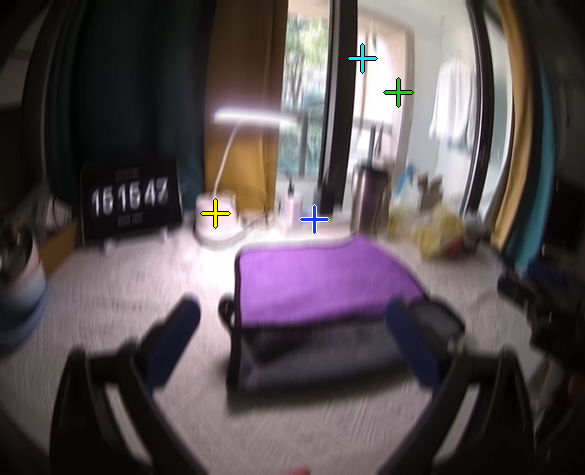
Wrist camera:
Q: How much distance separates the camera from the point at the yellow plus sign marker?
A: about 454 mm
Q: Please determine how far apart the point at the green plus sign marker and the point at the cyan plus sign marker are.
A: about 826 mm
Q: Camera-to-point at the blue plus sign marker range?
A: about 516 mm
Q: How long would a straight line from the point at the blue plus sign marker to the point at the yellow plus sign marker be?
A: about 223 mm
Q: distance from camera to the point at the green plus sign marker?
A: about 1824 mm
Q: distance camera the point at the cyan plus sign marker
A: about 2089 mm
